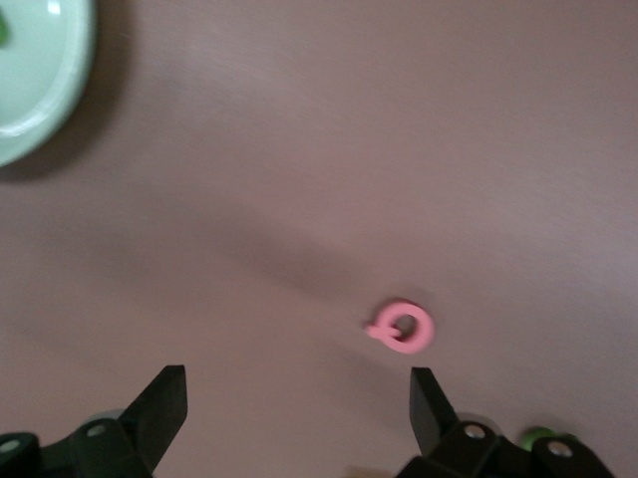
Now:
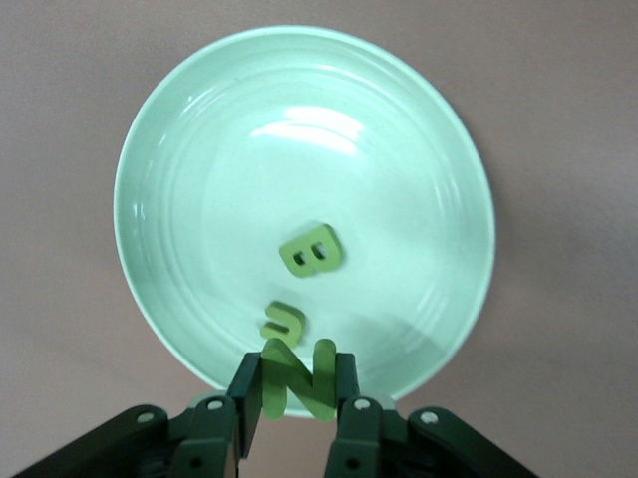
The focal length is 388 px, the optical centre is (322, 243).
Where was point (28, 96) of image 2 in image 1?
out of view
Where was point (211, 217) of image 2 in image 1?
out of view
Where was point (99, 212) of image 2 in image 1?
out of view
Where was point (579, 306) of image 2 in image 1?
[191, 85]
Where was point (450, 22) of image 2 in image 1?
out of view
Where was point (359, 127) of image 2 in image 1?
out of view
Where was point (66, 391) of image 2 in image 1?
out of view
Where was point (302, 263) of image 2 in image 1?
out of view
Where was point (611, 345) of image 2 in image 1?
[216, 120]
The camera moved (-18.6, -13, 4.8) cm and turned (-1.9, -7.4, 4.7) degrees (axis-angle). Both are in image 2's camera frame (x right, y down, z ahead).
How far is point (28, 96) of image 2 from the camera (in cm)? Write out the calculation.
Match in image 1: out of view, so can't triangulate
Depth by eye ~ 24.3 cm
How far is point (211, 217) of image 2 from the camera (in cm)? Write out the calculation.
Match in image 1: out of view, so can't triangulate
Depth by eye ~ 22.5 cm
